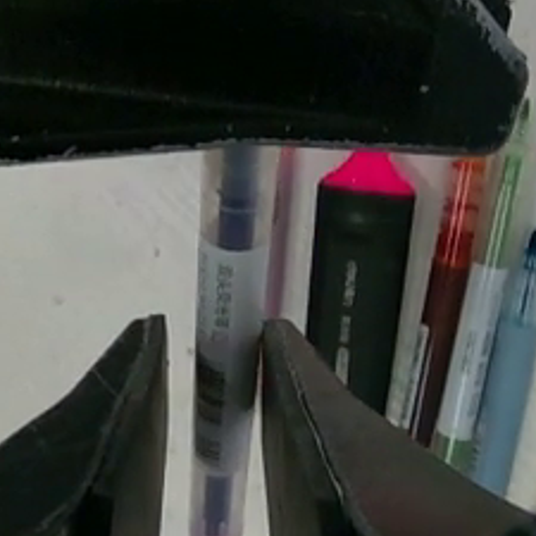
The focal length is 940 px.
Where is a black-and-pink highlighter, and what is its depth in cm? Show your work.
Pixel: (368, 201)
Edges: (311, 273), (403, 286)
Size in the image = √((403 − 311)² + (286 − 273)²) = 93 px
Physical size ≈ 2.6 cm
Distance from the camera = focal length × physical size / size in the image = 940 × 2.6 / 93 = 26.3 cm
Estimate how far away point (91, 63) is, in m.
0.102
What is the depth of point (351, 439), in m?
0.090
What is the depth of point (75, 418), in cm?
9.6
